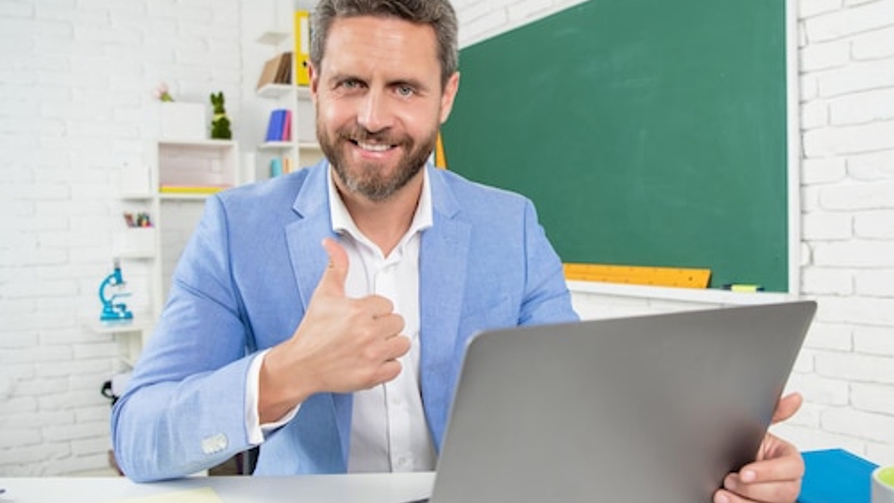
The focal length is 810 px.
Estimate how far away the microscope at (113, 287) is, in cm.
438.3
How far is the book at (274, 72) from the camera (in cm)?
449.6
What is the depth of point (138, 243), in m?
4.348
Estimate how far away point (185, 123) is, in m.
4.465
